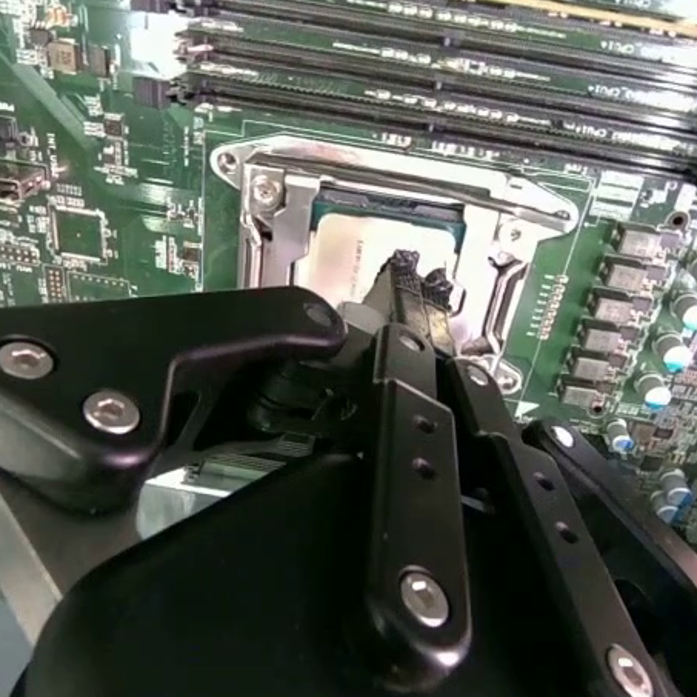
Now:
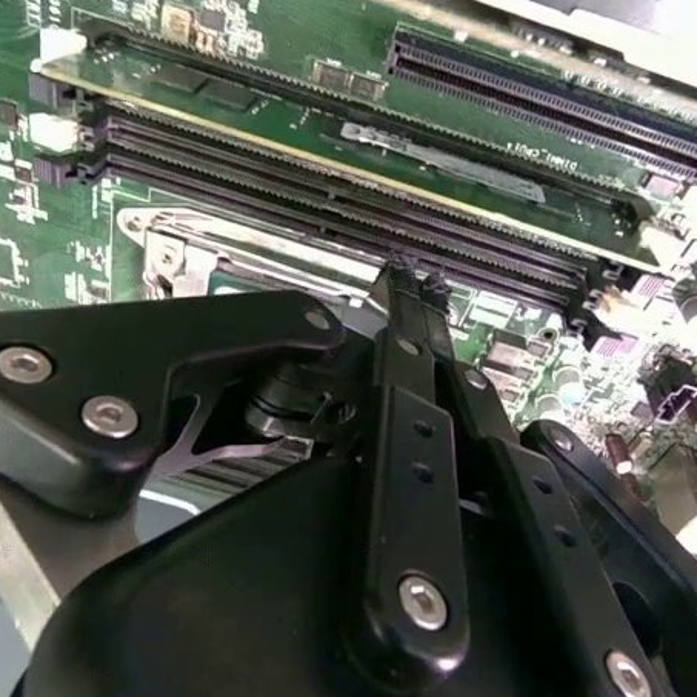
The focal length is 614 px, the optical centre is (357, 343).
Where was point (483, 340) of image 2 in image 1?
[607, 239]
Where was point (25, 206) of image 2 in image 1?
[114, 166]
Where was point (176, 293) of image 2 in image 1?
[274, 236]
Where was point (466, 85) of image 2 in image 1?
out of view
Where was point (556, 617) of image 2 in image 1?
on the gripper
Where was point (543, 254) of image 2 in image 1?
[668, 115]
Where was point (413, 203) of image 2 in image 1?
[521, 86]
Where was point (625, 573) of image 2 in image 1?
on the gripper
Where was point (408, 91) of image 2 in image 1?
out of view
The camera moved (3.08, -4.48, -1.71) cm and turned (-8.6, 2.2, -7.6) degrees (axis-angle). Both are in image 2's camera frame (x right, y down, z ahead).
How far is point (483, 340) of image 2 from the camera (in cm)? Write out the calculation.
In image 1: (607, 239)
Lens distortion: small
With the camera's turn undone = (607, 239) rotated by (8.6, -2.2, 7.6) degrees = (606, 177)
Disparity in y = 177 − 340 = -163 px
Pixels from centre = 177 − 343 = -166 px
Depth = (focal length × move down − pixels from centre × move ahead) ÷ disparity = (614 × (-4.48) − (-166) × (-1.71)) ÷ (-163) = (-2750.72 − 283.86) ÷ (-163) = -3034.58 ÷ (-163) = 18.6 cm
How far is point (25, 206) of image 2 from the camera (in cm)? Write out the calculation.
In image 1: (114, 166)
Lens distortion: small
With the camera's turn undone = (114, 166) rotated by (8.6, -2.2, 7.6) degrees = (104, 22)
Disparity in y = 22 − 206 = -184 px
Pixels from centre = 22 − 343 = -321 px
Depth = (focal length × move down − pixels from centre × move ahead) ÷ disparity = (614 × (-4.48) − (-321) × (-1.71)) ÷ (-184) = (-2750.72 − 548.91) ÷ (-184) = -3299.63 ÷ (-184) = 17.9 cm
